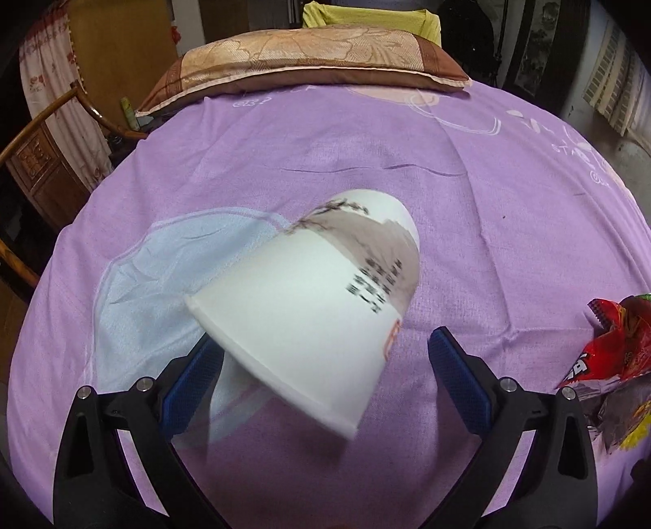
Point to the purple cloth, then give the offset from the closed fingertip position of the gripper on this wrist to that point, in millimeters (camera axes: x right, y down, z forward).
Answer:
[366,163], offset (32, -112, 54)

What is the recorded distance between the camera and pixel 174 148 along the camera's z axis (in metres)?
0.219

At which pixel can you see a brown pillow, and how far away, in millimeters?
(305, 61), 290 millimeters

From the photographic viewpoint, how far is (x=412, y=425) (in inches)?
3.37

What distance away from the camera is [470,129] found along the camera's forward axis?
0.244m

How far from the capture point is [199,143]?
0.733ft

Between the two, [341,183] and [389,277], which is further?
[341,183]

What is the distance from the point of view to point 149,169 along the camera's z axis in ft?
0.643

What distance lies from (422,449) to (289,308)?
84 millimetres

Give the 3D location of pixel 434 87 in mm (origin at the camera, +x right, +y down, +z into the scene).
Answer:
(183, -296, 320)

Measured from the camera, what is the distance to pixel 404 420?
0.287ft

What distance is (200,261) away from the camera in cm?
13.5

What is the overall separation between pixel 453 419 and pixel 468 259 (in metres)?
0.090

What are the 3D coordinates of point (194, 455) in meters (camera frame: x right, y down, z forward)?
(-0.059, 0.088, 0.076)

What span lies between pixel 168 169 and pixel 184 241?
0.362 ft

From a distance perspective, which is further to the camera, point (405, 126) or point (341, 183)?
point (405, 126)

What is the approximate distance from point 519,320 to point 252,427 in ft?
0.478

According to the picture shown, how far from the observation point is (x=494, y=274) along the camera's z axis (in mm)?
126

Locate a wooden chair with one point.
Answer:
(41, 134)

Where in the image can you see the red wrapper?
(610,350)

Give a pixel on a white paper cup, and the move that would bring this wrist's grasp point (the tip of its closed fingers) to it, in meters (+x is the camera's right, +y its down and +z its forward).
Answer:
[317, 309], offset (-0.002, -0.020, -0.053)
